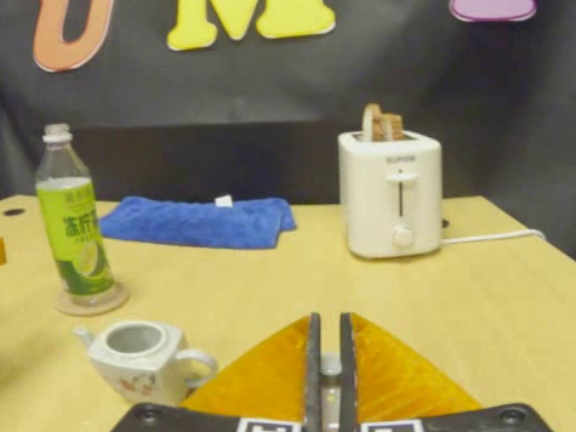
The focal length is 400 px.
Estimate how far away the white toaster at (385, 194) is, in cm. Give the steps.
Real size ~ 13.4 cm
Edges: (339, 196), (441, 192)
Size in pixels = sqrt((441 - 339)**2 + (196 - 192)**2) = 102 px
Distance from the camera = focal length * real size / size in pixels = 400 * 13.4 / 102 = 52.5 cm
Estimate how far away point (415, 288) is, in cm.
42.4
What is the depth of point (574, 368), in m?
0.232
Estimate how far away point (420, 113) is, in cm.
73.0
